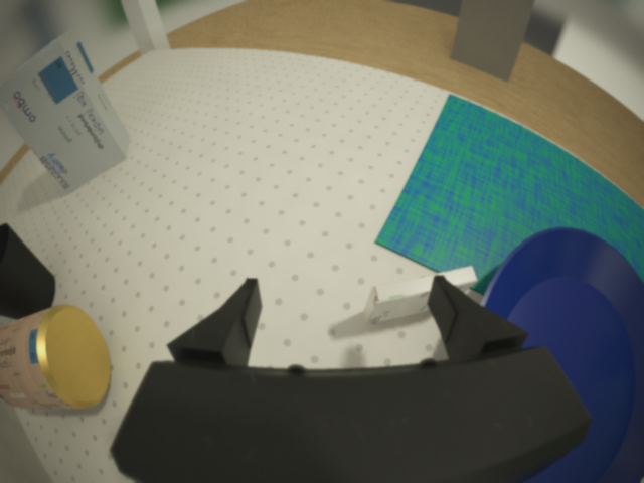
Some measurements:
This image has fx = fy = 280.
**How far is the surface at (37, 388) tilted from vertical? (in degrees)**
About 43°

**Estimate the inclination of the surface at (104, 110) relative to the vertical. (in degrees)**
About 0°

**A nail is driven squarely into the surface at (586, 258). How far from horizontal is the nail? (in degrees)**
About 49°

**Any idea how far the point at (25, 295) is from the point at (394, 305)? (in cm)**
About 31 cm

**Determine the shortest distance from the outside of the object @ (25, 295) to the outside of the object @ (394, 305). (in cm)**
About 29 cm

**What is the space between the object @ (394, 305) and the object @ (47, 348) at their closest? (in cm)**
About 20 cm

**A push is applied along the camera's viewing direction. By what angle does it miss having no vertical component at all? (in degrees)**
About 59°

